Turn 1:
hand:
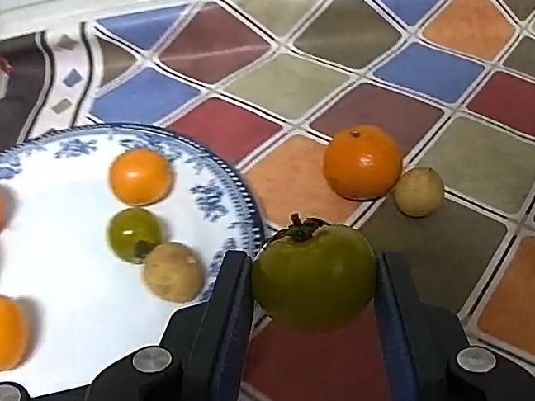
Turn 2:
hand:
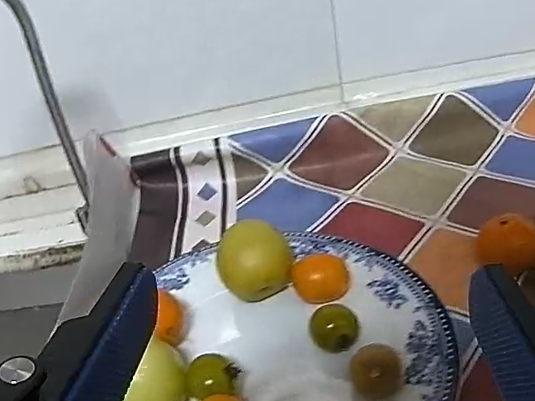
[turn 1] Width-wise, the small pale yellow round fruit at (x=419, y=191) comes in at 3 centimetres.
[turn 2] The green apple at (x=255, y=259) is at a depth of 30 centimetres.
